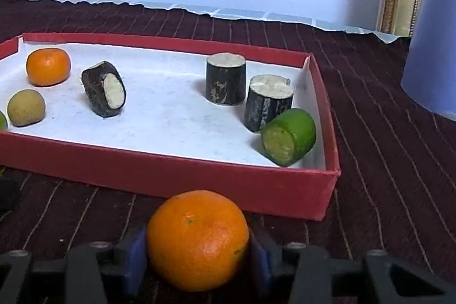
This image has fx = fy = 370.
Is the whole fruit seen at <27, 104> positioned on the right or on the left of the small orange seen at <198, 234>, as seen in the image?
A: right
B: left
B
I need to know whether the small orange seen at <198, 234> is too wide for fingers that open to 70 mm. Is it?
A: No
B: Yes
A
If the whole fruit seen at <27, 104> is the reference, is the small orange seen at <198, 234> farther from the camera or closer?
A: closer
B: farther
A
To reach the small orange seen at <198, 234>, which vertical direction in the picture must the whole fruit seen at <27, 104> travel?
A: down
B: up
A
